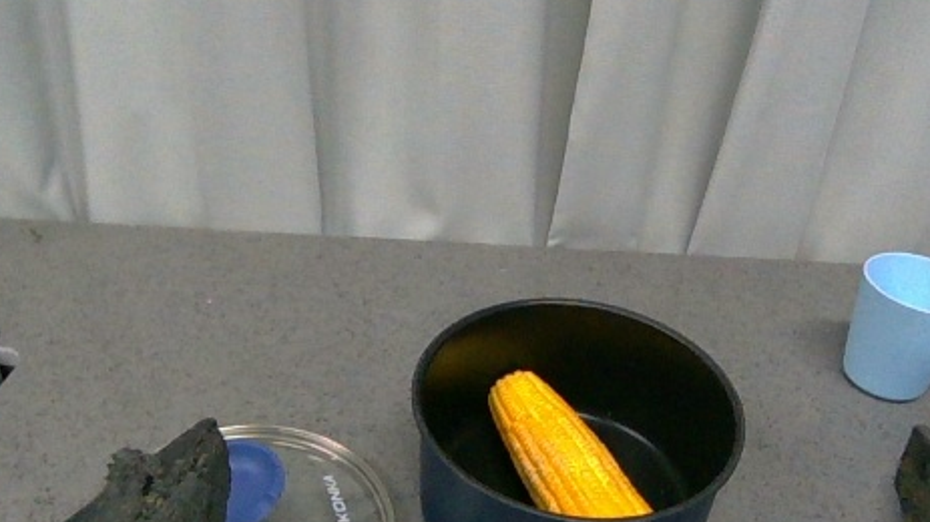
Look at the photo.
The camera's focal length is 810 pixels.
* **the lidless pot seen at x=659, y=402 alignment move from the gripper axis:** 3.7 inches to the right / 8.7 inches down
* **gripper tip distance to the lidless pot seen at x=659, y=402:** 15.3 inches
